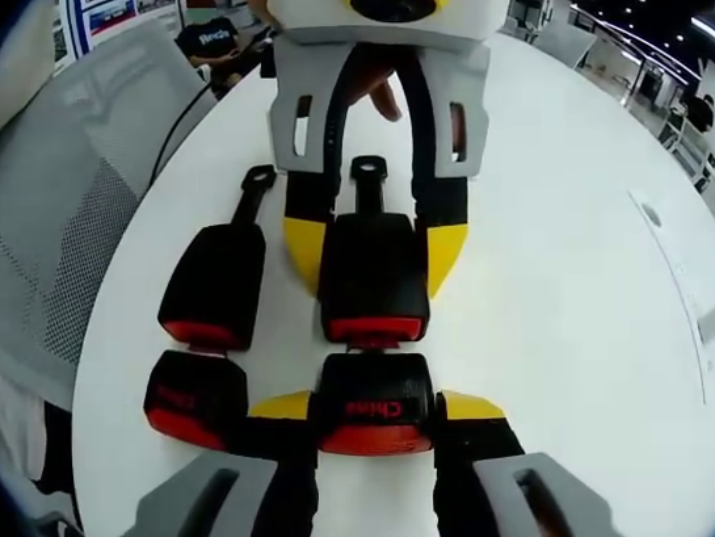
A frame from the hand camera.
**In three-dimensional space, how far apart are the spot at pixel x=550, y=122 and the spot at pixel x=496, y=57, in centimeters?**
~34.8cm

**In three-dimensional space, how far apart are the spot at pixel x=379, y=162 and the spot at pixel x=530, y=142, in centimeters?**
~22.8cm

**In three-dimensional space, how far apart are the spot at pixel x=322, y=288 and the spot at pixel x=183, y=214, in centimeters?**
~15.7cm

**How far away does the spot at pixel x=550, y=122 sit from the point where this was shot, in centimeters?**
The depth is 31.6cm.

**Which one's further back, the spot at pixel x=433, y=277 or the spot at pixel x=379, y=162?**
It's the spot at pixel x=379, y=162.

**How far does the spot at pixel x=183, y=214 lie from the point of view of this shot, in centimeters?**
That's 20.2cm.

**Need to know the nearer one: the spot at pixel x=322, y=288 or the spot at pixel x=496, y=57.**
The spot at pixel x=322, y=288 is in front.

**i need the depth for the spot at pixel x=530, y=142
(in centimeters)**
28.0cm.

